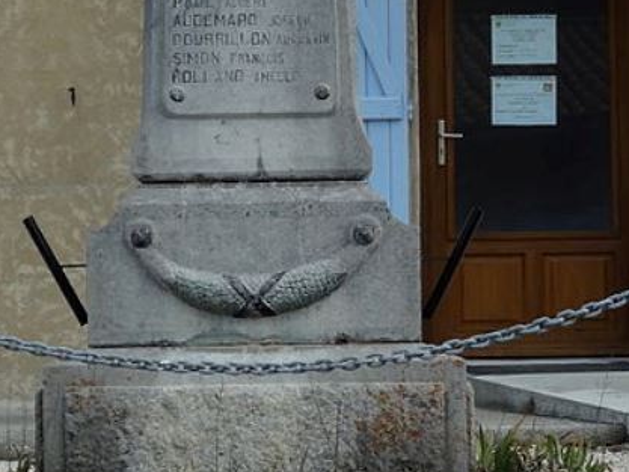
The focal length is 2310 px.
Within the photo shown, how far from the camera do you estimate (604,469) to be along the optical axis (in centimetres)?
545

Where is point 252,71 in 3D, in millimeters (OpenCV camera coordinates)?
(-161, -428, 5997)

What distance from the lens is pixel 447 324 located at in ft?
35.2

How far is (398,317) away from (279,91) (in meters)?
0.67

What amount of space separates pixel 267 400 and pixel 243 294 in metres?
0.35

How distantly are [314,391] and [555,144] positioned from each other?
5.38 metres

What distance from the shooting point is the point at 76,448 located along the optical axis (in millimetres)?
5628

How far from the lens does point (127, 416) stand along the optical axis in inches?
220

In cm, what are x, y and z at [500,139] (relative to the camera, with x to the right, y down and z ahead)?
(87, -45, 1078)

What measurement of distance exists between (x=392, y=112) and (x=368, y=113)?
11 centimetres

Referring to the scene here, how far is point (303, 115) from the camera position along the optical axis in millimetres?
6009

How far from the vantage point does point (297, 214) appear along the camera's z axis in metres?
5.92

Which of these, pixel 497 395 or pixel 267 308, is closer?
pixel 267 308

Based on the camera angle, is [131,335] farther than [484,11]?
No

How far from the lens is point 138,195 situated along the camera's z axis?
599cm

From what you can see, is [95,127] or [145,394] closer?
[145,394]

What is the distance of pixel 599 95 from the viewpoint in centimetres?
1083

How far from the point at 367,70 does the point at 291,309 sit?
4.69 meters

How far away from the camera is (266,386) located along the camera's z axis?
5617 mm

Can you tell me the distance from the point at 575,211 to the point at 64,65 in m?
2.48

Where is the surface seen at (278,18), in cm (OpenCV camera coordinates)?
(-9, -57, 599)
